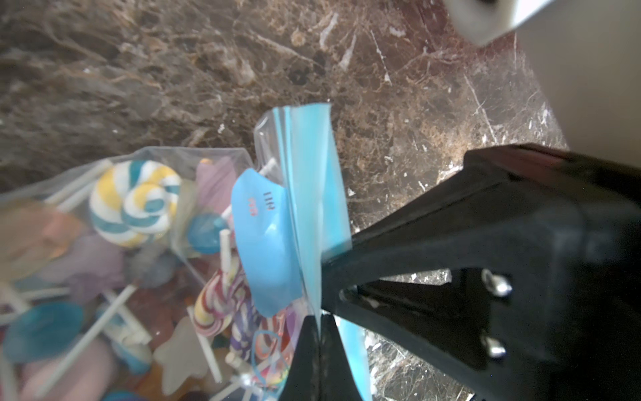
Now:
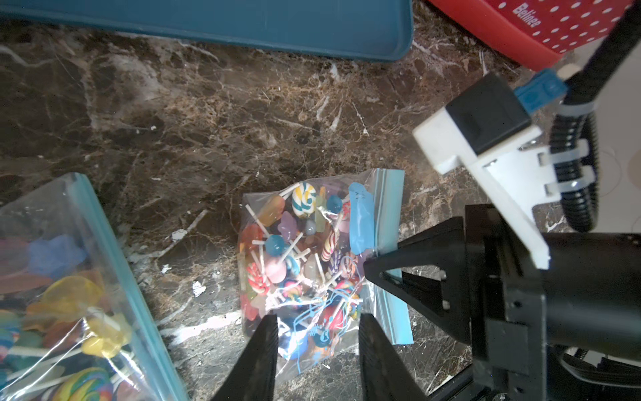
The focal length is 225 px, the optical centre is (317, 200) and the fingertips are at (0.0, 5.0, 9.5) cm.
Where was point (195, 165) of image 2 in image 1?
[89, 99]
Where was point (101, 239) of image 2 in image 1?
out of view
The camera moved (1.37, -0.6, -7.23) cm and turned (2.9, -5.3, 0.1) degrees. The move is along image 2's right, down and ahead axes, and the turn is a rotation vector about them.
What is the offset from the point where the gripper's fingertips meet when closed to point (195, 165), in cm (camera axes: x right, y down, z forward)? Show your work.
In image 1: (89, 99)
Lens distortion: small
Corrected for the turn = (89, 99) rotated by (-2.9, 5.3, -0.1) degrees = (131, 120)
Parallax in x = 131 - 195 = -64 px
Pixels from centre = 131 - 317 = -186 px
Depth = (focal length · move right - pixels from centre · move ahead) / parallax = (225 · 1.37 - (-186) · (-7.23)) / (-64) = (308.25 - 1344.78) / (-64) = -1036.53 / (-64) = 16.2 cm
Right of the camera = (x - centre x) · depth / focal length = (195 - 317) · 16.2 / 225 = -8.8 cm
Down from the camera = (y - centre y) · depth / focal length = (165 - 200) · 16.2 / 225 = -2.5 cm
Offset = (right, down, depth) - fingertips = (-8.8, -2.5, 16.2) - (0.0, 5.0, 9.5) = (-8.8, -7.5, 6.7) cm
Between the fingers? no
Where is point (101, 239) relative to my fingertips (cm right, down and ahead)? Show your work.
In image 1: out of view, so can't triangulate
Depth ≈ 13.3 cm
Right of the camera ≈ -12.8 cm
Down from the camera ≈ 2.1 cm
Offset = (right, down, depth) - fingertips = (-12.8, 2.1, 13.3) - (0.0, 5.0, 9.5) = (-12.8, -2.9, 3.8) cm
Between the fingers? no
